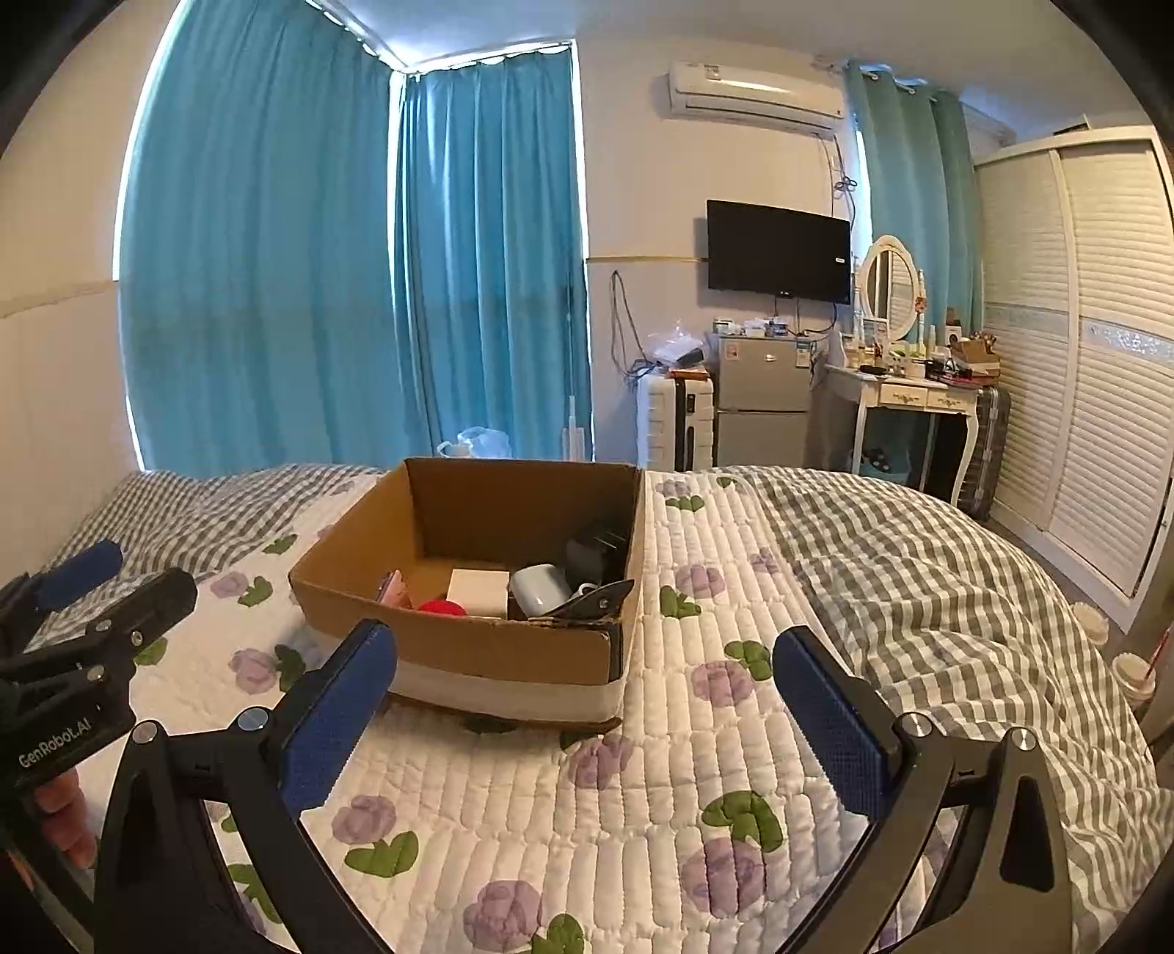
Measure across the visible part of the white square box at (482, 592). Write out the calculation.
Actual size ≈ 5.0 cm
Edges: (447, 591), (507, 594)
Apparent size = √((507 - 447)² + (594 - 591)²) = 60 px
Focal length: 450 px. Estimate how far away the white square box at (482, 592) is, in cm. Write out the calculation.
Distance from the camera = focal length · actual size / apparent size = 450 · 5.0 / 60 = 37.5 cm
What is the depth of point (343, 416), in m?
1.570
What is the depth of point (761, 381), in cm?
167.6
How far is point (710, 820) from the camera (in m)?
0.186
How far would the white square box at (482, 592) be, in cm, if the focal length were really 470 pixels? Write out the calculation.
Distance from the camera = focal length · actual size / apparent size = 470 · 5.0 / 60 = 39.2 cm
